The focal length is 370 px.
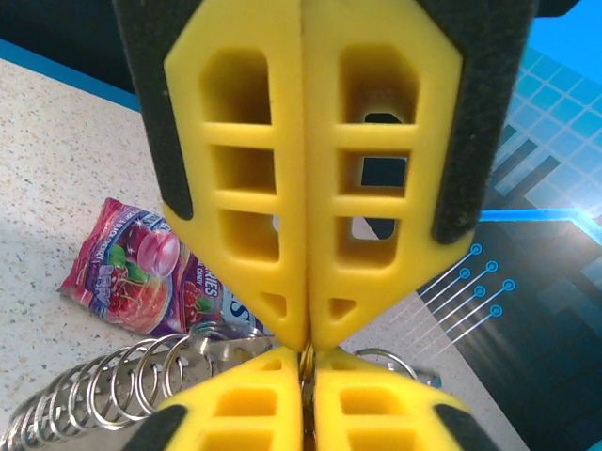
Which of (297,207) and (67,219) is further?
(67,219)

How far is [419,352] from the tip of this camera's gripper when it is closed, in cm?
45.5

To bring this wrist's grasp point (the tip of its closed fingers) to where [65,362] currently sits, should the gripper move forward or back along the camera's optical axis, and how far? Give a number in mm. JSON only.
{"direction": "forward", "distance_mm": 131}

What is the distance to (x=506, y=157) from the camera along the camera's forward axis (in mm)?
583

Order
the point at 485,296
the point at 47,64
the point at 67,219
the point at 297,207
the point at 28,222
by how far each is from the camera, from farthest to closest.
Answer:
1. the point at 485,296
2. the point at 47,64
3. the point at 67,219
4. the point at 28,222
5. the point at 297,207

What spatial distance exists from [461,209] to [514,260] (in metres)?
0.58

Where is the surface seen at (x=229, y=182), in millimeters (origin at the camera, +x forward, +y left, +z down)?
(60, 12, -8)

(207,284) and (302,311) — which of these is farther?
(207,284)

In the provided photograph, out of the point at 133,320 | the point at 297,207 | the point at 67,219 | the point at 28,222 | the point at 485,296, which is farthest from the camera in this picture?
the point at 485,296

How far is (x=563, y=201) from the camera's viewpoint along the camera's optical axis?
0.52 m

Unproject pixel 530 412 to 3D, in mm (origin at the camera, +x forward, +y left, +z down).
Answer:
(497, -312, 250)

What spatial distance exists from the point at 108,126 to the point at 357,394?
0.47 m

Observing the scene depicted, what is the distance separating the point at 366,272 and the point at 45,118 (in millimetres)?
437

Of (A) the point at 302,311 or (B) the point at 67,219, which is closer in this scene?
(A) the point at 302,311

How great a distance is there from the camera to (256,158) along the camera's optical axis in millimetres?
62

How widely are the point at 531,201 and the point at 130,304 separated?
55.4cm

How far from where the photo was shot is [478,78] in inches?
1.69

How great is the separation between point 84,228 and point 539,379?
0.58m

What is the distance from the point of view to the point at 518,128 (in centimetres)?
57.7

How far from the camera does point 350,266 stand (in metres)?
0.06

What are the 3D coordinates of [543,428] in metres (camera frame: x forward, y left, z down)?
(0.484, -0.320, 0.265)

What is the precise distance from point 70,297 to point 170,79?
258mm

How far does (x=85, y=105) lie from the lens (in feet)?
1.44

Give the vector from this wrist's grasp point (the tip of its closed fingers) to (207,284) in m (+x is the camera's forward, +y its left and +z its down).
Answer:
(0.210, 0.079, 0.011)

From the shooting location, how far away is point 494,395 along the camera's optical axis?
532 millimetres

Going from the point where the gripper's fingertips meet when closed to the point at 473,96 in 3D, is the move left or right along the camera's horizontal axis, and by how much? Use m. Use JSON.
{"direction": "right", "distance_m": 0.019}

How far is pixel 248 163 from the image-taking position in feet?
0.20
